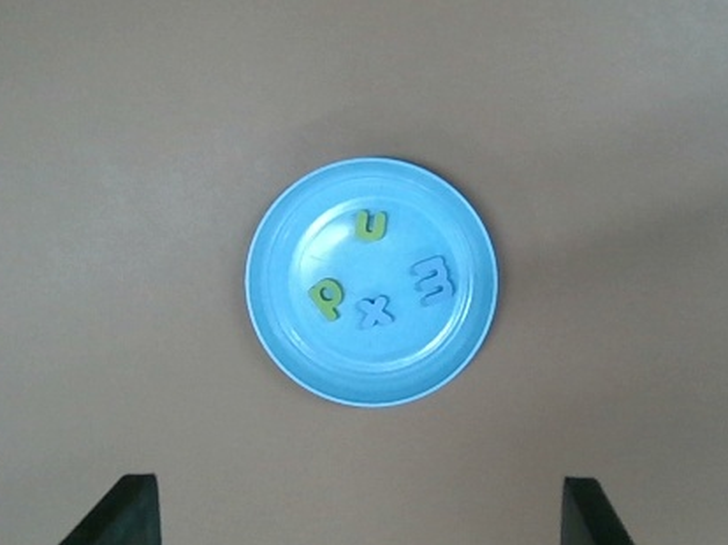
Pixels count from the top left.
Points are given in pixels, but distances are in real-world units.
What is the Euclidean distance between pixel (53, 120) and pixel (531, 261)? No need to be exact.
16 in
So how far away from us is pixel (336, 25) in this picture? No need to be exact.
21 in
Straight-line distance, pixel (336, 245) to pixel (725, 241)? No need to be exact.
13 in
